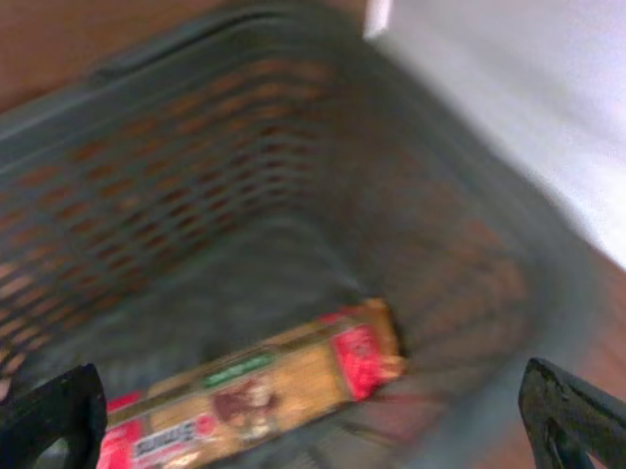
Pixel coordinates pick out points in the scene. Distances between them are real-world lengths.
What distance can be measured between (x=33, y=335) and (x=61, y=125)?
0.812 feet

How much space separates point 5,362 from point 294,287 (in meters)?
0.298

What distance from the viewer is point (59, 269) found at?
1.249ft

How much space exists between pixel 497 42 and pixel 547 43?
0.170 feet

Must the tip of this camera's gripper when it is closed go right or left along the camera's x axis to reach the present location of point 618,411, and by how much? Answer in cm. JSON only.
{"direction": "right", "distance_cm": 5.1}

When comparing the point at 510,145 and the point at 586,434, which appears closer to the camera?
the point at 586,434

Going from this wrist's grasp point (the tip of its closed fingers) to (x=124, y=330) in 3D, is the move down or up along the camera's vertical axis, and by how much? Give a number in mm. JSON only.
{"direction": "down", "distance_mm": 70}

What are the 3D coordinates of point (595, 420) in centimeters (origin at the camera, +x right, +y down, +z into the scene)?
(4.8, 3.2, 7.1)

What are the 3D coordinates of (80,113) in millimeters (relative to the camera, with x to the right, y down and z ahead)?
(-154, -80, 280)

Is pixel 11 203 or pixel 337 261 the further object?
pixel 337 261

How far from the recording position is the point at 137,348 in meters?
0.451

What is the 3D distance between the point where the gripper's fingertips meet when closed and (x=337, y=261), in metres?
0.396

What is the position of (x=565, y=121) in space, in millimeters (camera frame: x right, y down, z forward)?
(271, -121, 449)

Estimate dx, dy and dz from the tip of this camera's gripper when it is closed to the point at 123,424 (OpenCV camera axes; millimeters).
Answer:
(-173, 139, 289)

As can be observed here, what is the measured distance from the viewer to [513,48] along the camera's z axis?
0.440 metres

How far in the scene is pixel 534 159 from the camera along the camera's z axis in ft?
1.667

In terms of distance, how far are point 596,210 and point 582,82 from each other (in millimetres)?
160

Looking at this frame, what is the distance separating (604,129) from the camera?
0.424 meters

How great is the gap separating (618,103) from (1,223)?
1.775 ft

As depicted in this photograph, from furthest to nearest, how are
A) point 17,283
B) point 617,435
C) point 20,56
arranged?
point 20,56
point 17,283
point 617,435

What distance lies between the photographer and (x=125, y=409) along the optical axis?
0.390m

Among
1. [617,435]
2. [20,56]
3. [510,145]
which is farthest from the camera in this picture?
[510,145]

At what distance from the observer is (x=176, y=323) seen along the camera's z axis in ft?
1.528

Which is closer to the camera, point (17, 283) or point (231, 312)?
point (17, 283)

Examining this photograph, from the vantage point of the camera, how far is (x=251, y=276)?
19.52 inches

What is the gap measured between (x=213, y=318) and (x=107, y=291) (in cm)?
11.3

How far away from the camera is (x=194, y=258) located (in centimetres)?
50.0
